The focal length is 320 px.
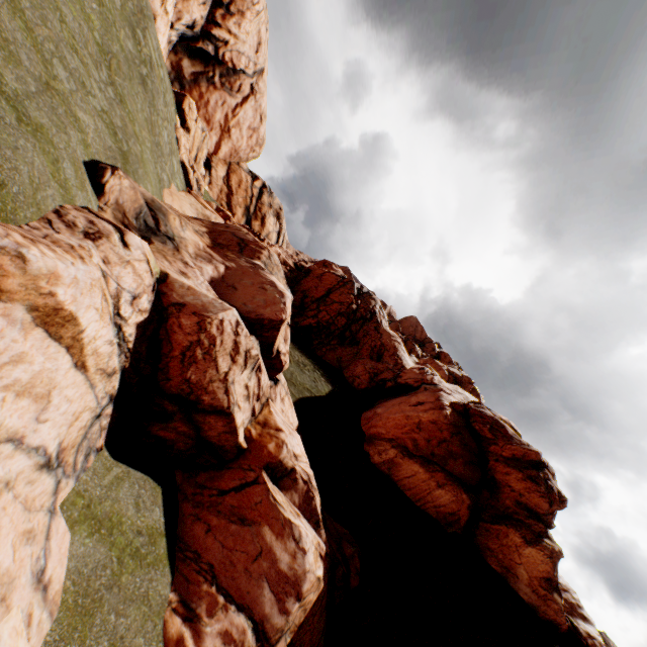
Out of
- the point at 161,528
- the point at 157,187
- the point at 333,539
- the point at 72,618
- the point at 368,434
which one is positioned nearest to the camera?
the point at 72,618

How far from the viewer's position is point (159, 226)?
547 inches

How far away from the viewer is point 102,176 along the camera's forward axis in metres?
11.3

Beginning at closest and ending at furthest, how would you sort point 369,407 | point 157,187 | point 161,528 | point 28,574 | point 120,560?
1. point 28,574
2. point 120,560
3. point 161,528
4. point 157,187
5. point 369,407

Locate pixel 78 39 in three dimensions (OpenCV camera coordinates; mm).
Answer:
(-9496, -10984, 12531)

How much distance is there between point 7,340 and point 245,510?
8.65m

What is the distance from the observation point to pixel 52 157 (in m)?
8.91

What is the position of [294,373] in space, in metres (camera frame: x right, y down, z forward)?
(-2.32, 4.03, 26.08)

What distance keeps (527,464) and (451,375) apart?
39187mm

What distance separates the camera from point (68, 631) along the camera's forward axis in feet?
20.7

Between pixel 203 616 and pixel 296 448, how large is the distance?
6.64 m

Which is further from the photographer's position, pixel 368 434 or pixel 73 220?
pixel 368 434

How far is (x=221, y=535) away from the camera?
10.3 metres

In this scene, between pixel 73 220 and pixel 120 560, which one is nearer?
pixel 120 560

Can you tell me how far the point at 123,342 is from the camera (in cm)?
910

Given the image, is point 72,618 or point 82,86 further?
point 82,86

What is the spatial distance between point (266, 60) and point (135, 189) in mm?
50351

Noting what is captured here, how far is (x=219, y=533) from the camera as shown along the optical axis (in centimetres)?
1035

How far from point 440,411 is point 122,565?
65.1 feet

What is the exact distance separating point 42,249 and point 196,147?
1488 inches

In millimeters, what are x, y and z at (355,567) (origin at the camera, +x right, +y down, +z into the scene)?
(1455, 11155, 14781)

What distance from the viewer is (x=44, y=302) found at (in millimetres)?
6289

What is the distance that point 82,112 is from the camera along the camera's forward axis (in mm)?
11578
